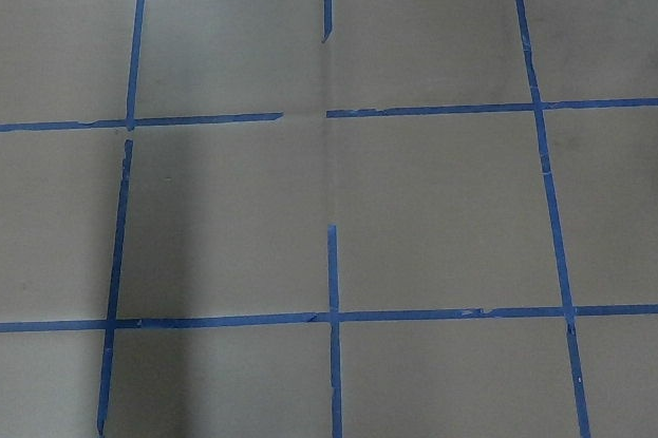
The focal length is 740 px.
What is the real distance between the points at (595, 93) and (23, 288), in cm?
69.2
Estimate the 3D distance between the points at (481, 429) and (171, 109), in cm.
49.8
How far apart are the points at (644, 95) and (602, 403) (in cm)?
35.7
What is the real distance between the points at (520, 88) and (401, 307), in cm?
30.2
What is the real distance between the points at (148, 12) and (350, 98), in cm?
29.1
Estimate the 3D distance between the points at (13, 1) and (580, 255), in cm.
77.7
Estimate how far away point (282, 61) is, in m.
0.916
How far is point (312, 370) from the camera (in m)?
0.766
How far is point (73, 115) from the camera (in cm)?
90.4
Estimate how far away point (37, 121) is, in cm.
90.3
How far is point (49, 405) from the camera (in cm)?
76.5
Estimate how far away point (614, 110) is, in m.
0.866
